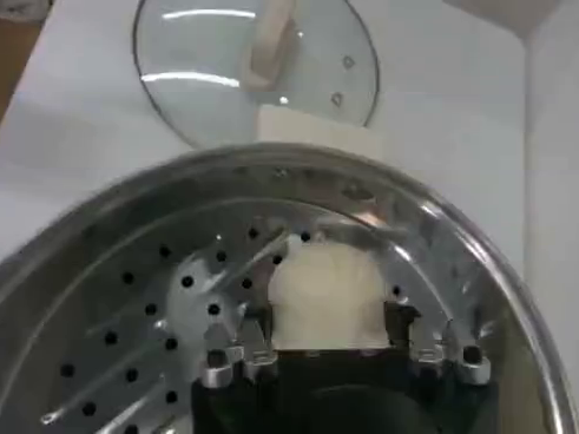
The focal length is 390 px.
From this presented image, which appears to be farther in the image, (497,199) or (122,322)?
(497,199)

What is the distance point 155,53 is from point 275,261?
0.996 ft

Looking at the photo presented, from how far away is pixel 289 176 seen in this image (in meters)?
0.214

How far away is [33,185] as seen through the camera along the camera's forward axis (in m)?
0.369

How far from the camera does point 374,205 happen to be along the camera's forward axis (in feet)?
0.722

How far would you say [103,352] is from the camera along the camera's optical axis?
21.1 cm

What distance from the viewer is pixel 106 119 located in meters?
0.399

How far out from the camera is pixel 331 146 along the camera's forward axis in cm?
21.3

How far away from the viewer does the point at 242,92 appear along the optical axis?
43.6 centimetres

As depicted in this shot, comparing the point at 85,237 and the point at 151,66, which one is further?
the point at 151,66

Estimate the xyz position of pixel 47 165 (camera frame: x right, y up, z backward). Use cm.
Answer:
(-22.8, 4.8, -37.6)

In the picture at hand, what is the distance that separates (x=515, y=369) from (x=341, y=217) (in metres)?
0.132

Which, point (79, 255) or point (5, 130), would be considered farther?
point (5, 130)

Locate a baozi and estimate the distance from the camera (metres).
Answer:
(328, 287), 0.198 metres

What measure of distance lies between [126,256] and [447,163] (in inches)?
15.70

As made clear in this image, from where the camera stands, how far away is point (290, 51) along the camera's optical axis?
46.1cm

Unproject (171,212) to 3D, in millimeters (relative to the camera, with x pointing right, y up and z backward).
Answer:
(-68, 2, -228)

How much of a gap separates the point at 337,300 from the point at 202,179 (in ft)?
0.295
